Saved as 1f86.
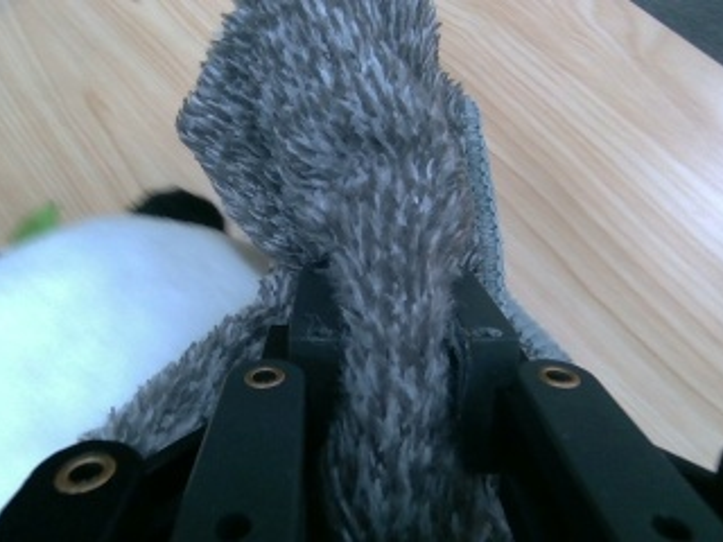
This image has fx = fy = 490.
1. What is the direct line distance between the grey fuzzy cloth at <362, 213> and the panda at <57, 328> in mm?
83
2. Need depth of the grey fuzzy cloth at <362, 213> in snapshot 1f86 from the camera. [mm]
79
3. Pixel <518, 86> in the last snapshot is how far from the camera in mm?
246
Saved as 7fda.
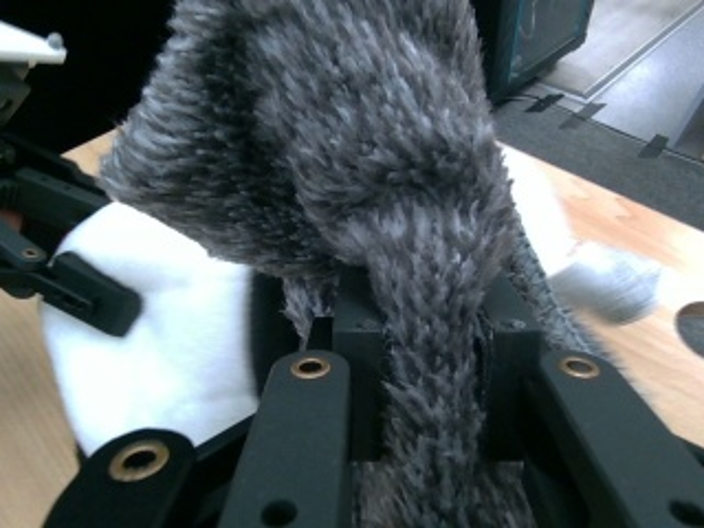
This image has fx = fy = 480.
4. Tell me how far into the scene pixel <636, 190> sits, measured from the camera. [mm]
1301
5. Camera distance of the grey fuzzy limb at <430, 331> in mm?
74
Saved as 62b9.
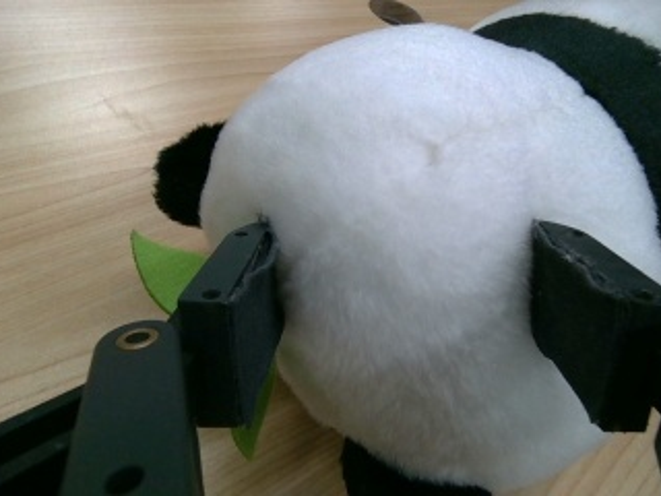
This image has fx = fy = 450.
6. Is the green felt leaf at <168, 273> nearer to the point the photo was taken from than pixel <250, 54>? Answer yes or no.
yes
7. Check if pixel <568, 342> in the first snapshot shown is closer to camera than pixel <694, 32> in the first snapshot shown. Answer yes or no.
yes
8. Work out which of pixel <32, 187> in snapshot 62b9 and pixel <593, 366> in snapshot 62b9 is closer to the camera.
pixel <593, 366> in snapshot 62b9
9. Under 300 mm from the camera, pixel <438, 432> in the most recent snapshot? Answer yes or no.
yes
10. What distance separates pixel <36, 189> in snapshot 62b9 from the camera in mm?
181
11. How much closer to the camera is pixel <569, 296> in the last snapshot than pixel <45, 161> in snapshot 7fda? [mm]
167
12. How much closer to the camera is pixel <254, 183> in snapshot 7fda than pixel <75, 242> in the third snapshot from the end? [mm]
32
